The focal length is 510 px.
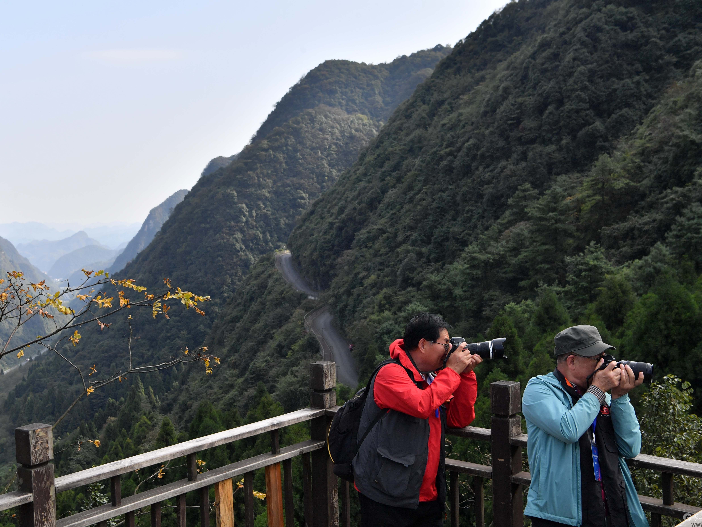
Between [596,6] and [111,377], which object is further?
[596,6]

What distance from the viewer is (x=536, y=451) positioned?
213 cm

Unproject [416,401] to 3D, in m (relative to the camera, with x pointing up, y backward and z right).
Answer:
(-0.56, -2.10, 0.27)

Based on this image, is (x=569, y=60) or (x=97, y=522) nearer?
(x=97, y=522)

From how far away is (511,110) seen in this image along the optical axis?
3061 cm

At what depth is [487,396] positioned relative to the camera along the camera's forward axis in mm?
10713

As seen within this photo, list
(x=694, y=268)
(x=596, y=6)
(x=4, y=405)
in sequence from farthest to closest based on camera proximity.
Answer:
(x=4, y=405), (x=596, y=6), (x=694, y=268)

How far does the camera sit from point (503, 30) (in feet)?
142

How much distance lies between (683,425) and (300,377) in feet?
68.3

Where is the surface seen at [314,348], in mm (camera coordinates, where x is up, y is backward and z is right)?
(-4978, -29996, -2169)

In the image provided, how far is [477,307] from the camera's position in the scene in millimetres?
22563

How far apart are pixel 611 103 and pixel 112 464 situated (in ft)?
101

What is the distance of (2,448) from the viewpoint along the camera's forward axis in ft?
157

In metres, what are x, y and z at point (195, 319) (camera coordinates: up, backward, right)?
(-6.59, -59.80, -18.26)

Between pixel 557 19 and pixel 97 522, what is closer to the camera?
pixel 97 522

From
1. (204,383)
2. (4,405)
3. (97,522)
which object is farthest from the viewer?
(4,405)

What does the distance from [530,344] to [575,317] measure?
345 cm

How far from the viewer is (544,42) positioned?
1247 inches

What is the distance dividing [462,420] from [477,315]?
20761 millimetres

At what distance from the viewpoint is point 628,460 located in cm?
211

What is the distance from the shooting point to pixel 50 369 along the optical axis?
2576 inches

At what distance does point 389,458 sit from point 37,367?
8032 cm

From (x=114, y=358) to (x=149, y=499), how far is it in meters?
63.7
